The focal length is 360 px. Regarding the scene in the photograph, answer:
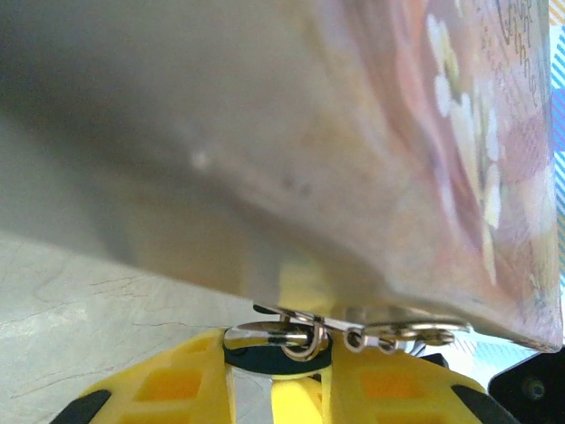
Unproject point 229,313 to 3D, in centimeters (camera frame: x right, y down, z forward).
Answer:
(-3.3, 6.3, 22.0)

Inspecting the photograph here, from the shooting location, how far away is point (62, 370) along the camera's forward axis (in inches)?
5.78

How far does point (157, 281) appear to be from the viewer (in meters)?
0.173

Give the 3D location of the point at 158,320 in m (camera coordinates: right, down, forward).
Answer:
(-0.063, 0.055, 0.179)

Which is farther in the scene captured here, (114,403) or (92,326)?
(92,326)

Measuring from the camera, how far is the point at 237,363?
2.98 inches

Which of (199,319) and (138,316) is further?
(199,319)

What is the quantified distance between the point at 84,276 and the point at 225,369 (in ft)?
0.340

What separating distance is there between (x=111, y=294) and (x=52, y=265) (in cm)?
3.0

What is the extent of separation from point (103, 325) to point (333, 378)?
0.422ft

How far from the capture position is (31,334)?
0.134 metres

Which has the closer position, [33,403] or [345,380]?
[345,380]

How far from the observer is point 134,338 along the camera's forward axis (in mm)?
171

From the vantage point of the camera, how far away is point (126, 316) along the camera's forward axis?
164 millimetres

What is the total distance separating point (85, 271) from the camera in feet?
0.476

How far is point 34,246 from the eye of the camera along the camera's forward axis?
128 mm
